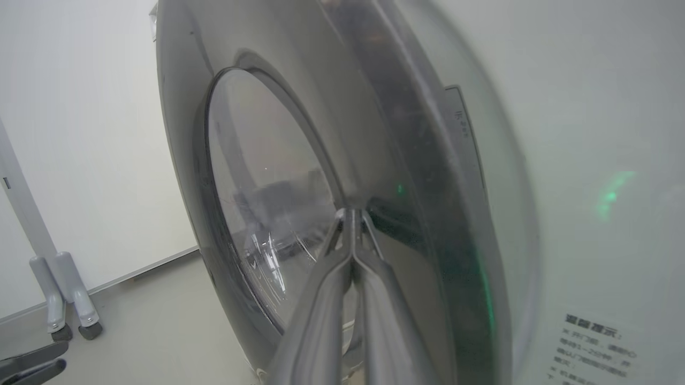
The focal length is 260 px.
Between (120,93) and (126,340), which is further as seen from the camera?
(120,93)

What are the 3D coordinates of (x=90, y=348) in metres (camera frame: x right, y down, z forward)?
(-0.694, 0.434, 0.690)

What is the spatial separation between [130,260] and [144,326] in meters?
0.319

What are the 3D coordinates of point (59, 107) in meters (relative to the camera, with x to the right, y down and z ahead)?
(-0.880, -0.266, 0.780)

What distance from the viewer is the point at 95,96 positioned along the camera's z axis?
83.9 centimetres

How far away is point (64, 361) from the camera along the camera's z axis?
64.9cm

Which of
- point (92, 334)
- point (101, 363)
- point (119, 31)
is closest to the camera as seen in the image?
point (101, 363)

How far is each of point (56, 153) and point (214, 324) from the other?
732mm

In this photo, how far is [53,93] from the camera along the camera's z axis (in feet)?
2.514

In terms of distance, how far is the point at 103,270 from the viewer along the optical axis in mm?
903

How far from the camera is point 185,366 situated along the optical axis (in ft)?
2.035

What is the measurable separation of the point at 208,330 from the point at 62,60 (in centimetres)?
94.2

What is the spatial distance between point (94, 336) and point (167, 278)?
0.286 metres

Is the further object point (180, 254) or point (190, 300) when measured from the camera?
point (180, 254)

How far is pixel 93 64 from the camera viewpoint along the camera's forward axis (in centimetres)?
82.4

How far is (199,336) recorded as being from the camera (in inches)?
27.81

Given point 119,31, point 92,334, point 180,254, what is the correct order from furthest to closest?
point 180,254, point 119,31, point 92,334

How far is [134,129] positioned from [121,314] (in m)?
0.628

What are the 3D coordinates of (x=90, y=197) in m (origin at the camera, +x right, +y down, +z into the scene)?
(-0.845, 0.018, 0.861)

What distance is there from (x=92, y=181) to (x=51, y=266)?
0.295 metres

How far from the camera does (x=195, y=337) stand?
704 millimetres

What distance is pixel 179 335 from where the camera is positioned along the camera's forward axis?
718 mm
